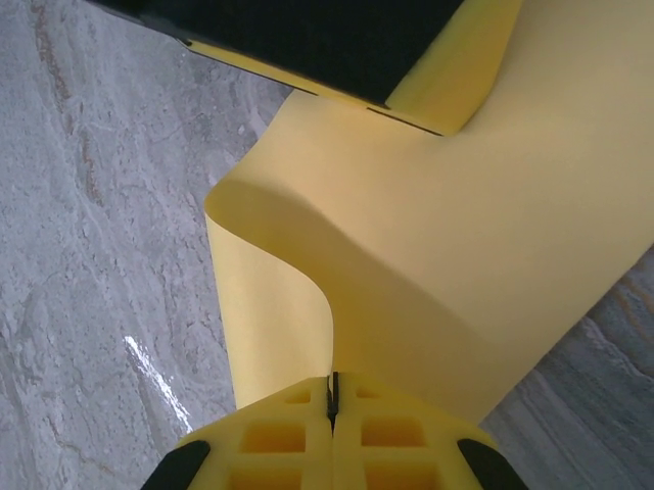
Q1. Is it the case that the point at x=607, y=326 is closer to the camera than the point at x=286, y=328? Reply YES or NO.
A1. YES

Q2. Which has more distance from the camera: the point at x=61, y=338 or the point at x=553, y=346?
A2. point at x=61, y=338

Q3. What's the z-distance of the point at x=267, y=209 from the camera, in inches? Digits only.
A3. 4.7

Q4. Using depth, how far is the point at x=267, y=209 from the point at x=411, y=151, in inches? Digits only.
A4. 1.8

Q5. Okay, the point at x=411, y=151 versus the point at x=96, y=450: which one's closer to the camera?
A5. point at x=411, y=151

